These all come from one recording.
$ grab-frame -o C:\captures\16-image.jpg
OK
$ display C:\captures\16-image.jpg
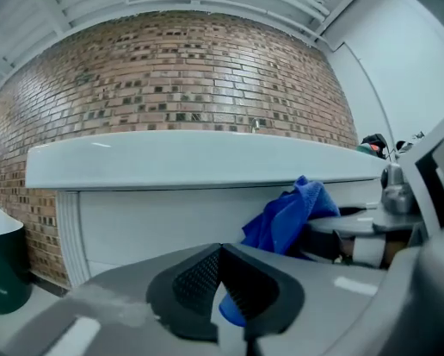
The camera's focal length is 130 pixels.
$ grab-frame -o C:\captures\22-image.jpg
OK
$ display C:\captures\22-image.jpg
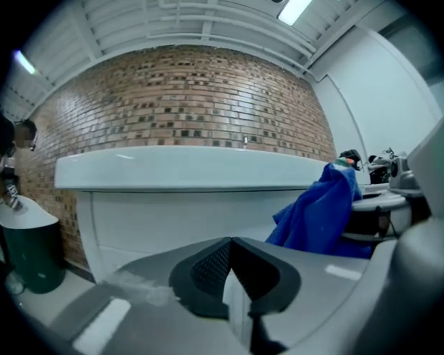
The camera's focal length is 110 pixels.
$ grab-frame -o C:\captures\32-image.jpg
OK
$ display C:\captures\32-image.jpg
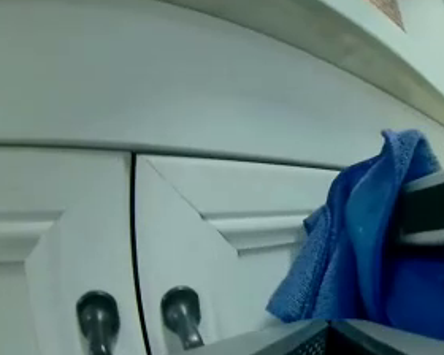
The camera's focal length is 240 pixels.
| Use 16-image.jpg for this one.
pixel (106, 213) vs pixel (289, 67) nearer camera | pixel (106, 213) |
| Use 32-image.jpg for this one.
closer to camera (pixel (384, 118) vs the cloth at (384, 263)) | the cloth at (384, 263) |
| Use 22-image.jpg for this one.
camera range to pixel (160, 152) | 3.9 inches |
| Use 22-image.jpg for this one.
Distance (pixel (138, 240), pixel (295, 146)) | 40.2 inches |
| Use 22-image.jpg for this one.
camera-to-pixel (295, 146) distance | 30.0 inches |
